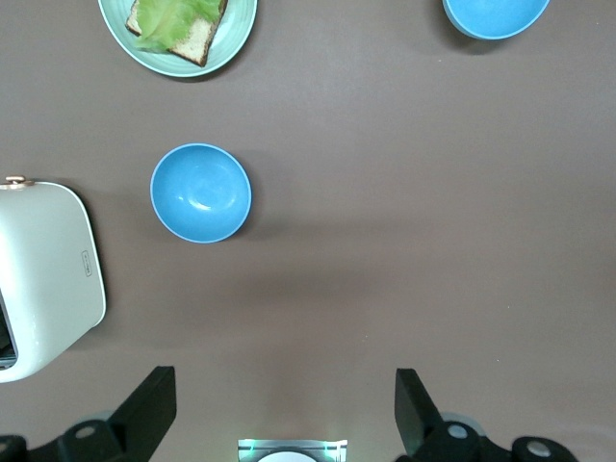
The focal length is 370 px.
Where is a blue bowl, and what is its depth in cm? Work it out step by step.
Pixel: (199, 187)
Edges: (150, 193), (250, 193)
Apparent size = 250 - 150 = 100 px
Actual size ≈ 13.3 cm
Distance from the camera = focal length * actual size / apparent size = 370 * 13.3 / 100 = 49.2 cm
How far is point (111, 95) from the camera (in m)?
0.514
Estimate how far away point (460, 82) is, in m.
0.519
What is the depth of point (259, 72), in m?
0.511
